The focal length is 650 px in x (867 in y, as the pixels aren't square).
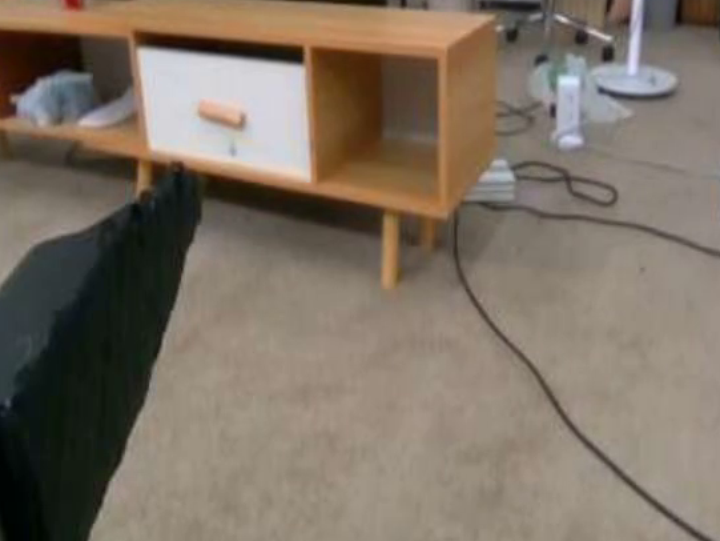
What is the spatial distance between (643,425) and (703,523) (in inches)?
6.10

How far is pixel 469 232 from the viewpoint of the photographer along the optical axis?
4.792 ft

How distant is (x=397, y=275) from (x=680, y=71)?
1791 mm

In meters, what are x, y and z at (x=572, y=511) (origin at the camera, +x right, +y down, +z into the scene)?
(0.275, 0.230, 0.837)

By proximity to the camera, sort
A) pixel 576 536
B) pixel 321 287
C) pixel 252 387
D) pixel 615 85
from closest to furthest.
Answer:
pixel 576 536
pixel 252 387
pixel 321 287
pixel 615 85

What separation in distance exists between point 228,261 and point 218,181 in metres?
0.400

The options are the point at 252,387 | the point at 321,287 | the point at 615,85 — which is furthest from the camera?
the point at 615,85

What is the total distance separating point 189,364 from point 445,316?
45.2cm

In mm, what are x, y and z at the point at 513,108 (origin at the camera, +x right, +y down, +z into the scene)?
(521, -414, 2141)

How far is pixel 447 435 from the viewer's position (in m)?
0.965

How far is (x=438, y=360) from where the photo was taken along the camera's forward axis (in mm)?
1101

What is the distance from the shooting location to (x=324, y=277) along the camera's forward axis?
1.333 m

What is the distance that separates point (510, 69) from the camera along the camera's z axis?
2.538m

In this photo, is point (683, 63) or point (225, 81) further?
point (683, 63)

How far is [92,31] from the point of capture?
1.465m

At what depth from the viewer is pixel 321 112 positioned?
1269 millimetres

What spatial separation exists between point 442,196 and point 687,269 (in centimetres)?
55.1

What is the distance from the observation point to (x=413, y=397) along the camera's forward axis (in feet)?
3.388

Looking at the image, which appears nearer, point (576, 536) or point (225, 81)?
point (576, 536)

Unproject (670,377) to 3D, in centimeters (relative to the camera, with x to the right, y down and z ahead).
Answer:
(50.3, 12.9, 102.7)

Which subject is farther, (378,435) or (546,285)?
(546,285)

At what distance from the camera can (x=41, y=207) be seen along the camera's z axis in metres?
1.669

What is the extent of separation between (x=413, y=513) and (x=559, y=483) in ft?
0.662
